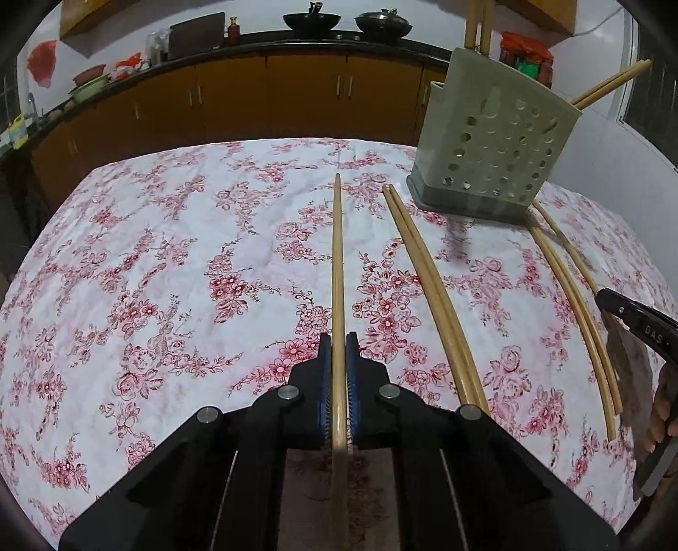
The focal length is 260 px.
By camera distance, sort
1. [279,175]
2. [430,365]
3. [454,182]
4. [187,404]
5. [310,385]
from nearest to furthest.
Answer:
[310,385]
[187,404]
[430,365]
[454,182]
[279,175]

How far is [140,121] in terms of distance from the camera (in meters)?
0.965

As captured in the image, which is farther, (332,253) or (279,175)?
(279,175)

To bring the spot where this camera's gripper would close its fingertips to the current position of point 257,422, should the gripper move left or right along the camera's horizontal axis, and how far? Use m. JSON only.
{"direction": "left", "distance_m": 0.022}

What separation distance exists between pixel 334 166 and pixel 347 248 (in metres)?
0.117

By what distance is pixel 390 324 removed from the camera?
0.468ft

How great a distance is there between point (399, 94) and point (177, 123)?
1.181m

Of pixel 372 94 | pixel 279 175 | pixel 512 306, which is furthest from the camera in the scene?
pixel 372 94

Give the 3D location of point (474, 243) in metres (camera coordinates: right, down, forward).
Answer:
(0.113, -0.027, 0.196)

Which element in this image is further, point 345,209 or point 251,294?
point 345,209

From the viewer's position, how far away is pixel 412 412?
6.6cm

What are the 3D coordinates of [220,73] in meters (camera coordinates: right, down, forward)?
(-0.572, -0.979, 0.885)

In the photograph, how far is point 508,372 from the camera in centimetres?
12.5

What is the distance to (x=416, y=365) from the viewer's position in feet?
0.420

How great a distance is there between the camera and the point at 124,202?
0.200 m

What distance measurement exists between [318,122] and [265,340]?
4.356 ft

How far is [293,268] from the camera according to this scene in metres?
0.163

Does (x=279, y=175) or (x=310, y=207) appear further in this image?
(x=279, y=175)

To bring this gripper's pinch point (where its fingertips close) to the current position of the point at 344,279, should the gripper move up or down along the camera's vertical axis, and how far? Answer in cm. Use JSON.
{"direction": "up", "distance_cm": 3.2}

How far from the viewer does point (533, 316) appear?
0.496ft

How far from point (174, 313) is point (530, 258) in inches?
11.20

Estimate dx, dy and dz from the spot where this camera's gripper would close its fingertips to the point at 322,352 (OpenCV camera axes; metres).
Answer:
(-0.006, -0.003, -0.024)

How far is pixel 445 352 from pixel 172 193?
0.264 metres

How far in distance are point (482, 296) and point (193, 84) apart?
4.827 feet

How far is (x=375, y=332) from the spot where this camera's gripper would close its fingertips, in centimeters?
2.2

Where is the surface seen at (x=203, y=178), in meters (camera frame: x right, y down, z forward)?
(-0.136, -0.098, 0.226)

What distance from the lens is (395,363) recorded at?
12.8cm
